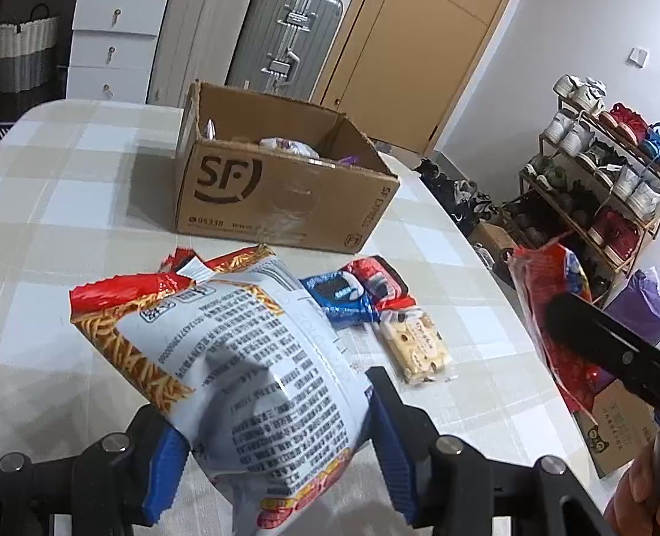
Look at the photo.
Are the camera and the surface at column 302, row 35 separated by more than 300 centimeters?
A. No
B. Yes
A
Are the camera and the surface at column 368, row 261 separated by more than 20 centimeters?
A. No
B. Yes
B
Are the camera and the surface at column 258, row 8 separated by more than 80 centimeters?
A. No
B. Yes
B
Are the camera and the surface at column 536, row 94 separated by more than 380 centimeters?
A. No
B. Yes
A
